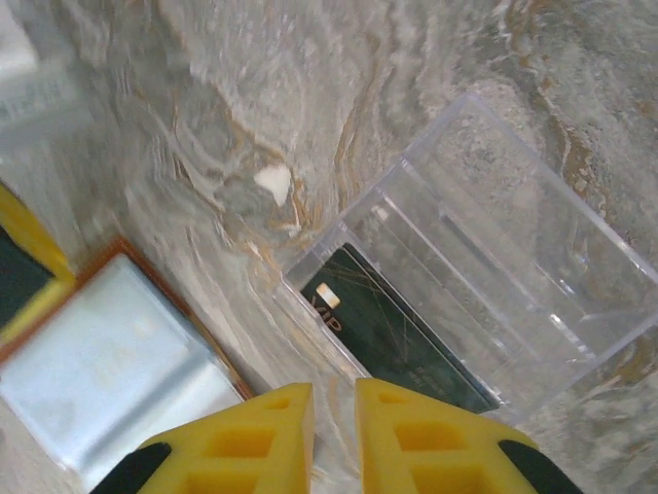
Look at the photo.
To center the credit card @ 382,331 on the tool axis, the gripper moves 2.1 cm right and 3.2 cm down.
